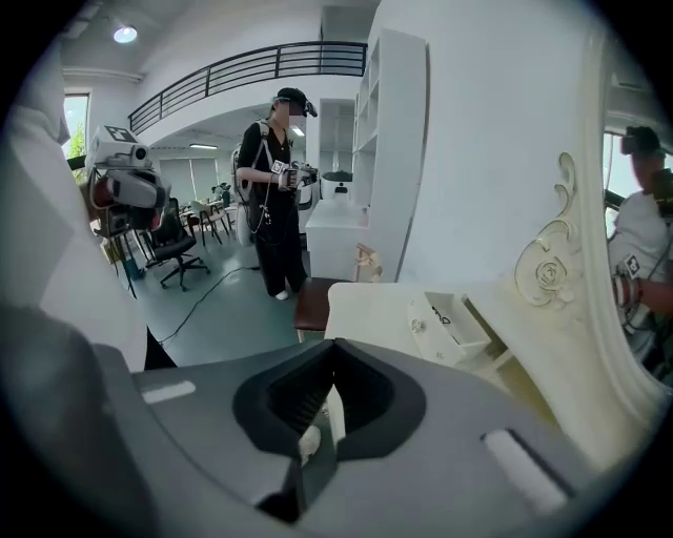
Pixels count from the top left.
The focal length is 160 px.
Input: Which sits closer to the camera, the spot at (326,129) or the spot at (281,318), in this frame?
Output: the spot at (281,318)
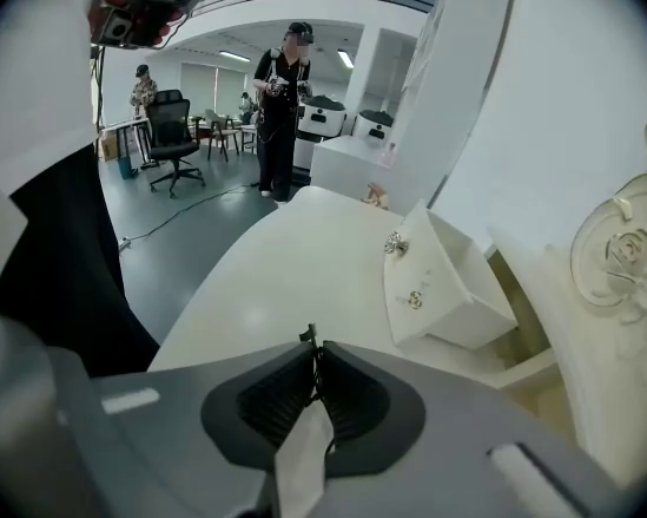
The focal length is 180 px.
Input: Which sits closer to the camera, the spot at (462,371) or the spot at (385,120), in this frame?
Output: the spot at (462,371)
